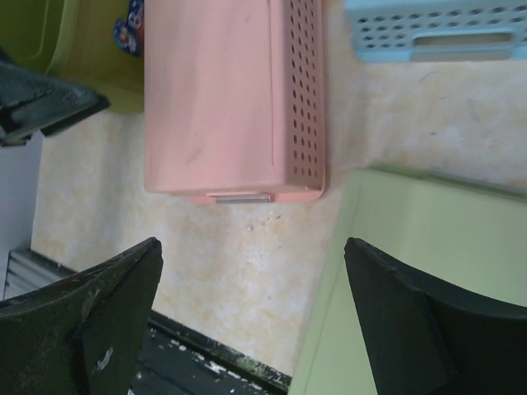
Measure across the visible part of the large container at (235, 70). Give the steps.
Physical span ≈ 20.6 cm
Edge pixels: (146, 101), (324, 101)
Span in pixels = 324 - 146 = 178 px
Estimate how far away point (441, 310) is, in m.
0.073
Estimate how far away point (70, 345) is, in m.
0.075
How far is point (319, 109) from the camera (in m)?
0.359
